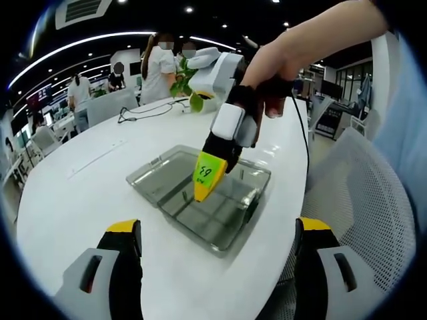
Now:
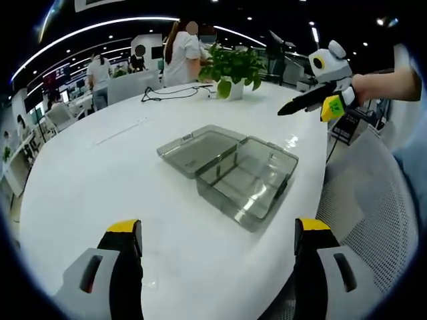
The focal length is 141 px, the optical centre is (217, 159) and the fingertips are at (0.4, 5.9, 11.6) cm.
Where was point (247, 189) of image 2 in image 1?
[216, 213]
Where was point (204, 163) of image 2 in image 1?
[170, 189]
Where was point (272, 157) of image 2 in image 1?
[243, 173]
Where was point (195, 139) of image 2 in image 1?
[164, 162]
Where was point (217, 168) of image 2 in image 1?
[182, 193]
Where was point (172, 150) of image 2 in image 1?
[140, 177]
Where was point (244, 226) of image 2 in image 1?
[212, 253]
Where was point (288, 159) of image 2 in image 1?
[260, 175]
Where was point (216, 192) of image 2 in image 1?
[179, 223]
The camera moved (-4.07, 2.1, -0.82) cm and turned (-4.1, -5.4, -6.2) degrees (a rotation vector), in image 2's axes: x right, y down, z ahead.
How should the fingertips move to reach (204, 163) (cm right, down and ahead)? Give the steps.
Match in image 1: (170, 189)
Lens distortion: too large to triangulate
Estimated depth: about 24.4 cm
Right of the camera = (x - centre x) * depth / focal length = (204 - 217) * 24.4 / 141 = -2.2 cm
Down from the camera = (y - centre y) * depth / focal length = (163 - 159) * 24.4 / 141 = 0.7 cm
From the fingertips = (right, down, depth) - fingertips = (-2.2, 0.7, 24.4) - (0.4, 5.9, 11.6) = (-2.6, -5.2, 12.8) cm
Would the fingertips close on that exact spot? no
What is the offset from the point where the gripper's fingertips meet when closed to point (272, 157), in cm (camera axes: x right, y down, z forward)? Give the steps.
Match in image 1: (243, 173)
Lens distortion: too large to triangulate
Estimated depth: about 27.1 cm
Right of the camera: about 11.3 cm
Down from the camera: about -0.5 cm
From the fingertips = (right, down, depth) - fingertips = (11.3, -0.5, 27.1) - (0.4, 5.9, 11.6) = (10.9, -6.4, 15.5) cm
Would the fingertips close on that exact spot? no
